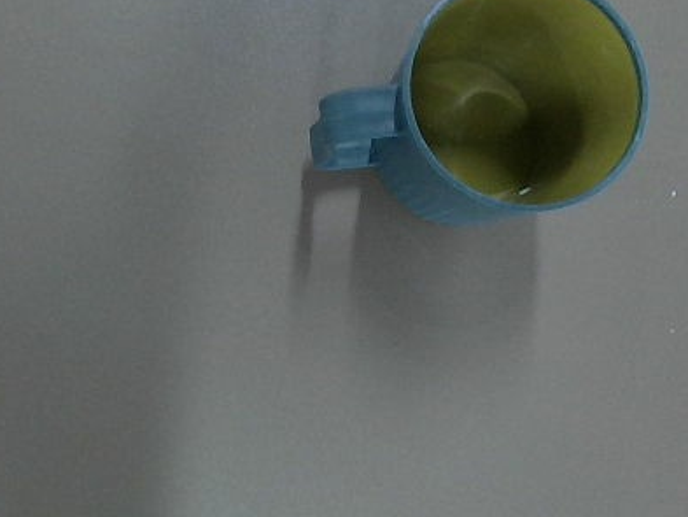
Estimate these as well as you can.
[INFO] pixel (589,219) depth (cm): 37.5
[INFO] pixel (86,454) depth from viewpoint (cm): 34.2
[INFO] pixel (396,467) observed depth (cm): 35.9
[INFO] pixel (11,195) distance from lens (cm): 34.2
